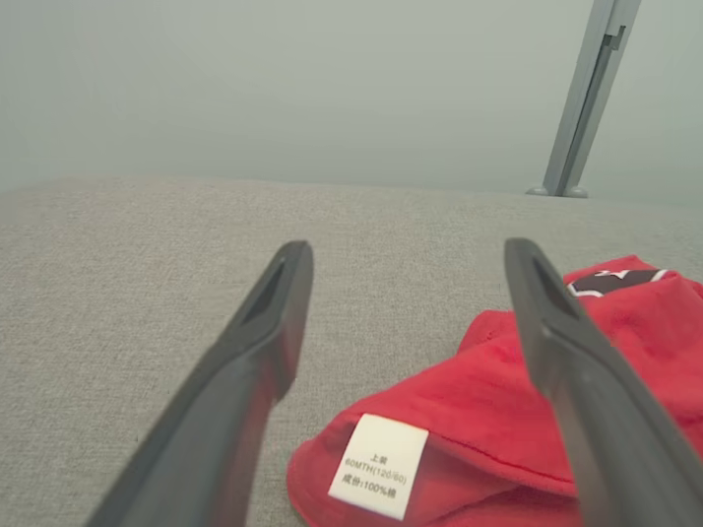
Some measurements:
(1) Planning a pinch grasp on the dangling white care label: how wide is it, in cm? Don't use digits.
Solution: Three centimetres
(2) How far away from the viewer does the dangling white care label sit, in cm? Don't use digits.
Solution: Sixteen centimetres
